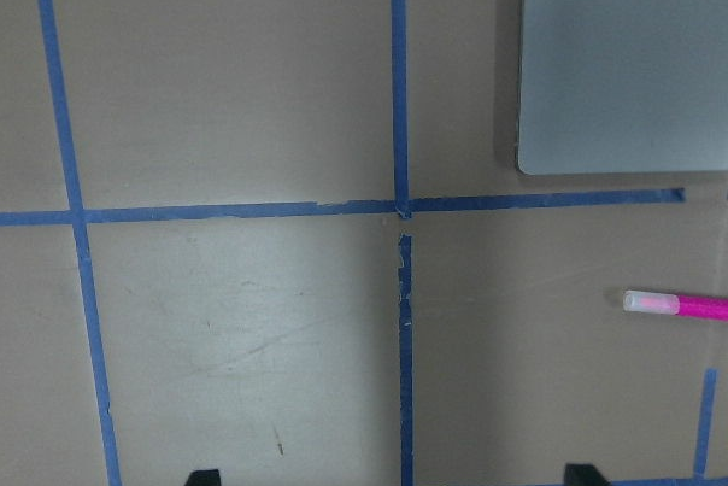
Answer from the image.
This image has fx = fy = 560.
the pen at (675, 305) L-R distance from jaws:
right by 23.3 centimeters
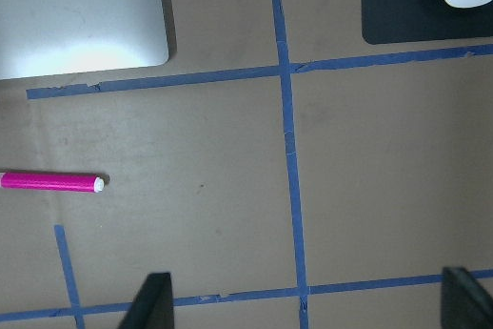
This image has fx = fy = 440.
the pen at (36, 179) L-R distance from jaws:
left by 24.4 centimeters
